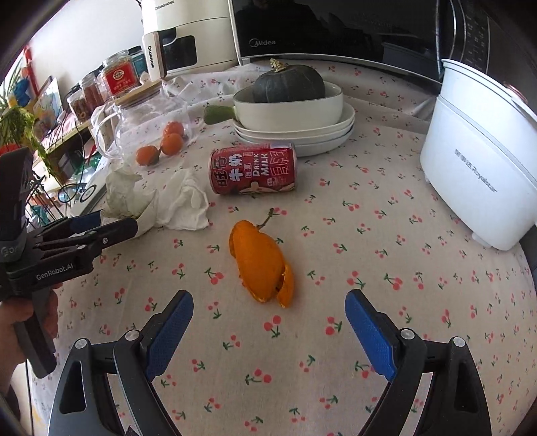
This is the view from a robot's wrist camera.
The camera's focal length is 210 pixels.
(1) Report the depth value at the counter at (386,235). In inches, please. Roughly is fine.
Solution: 7 in or so.
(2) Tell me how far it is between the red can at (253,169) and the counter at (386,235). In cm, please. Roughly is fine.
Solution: 14 cm or so.
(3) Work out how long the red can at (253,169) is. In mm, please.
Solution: It measures roughly 84 mm.
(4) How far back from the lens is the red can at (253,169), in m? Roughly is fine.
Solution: That's 0.19 m.
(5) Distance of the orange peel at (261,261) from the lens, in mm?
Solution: 145 mm, roughly.
